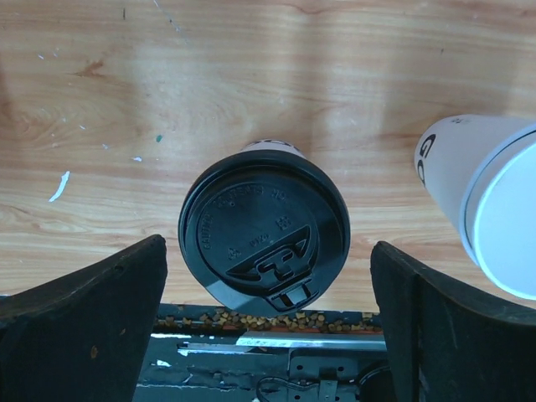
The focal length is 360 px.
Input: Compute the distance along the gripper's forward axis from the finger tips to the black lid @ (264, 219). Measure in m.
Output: ~0.019 m
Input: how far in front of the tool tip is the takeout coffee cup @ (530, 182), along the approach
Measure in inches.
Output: ~1.0 in
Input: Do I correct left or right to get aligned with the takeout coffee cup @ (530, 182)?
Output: Right
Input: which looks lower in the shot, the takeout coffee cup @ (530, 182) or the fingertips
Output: The fingertips
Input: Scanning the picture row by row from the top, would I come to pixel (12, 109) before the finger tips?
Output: Yes
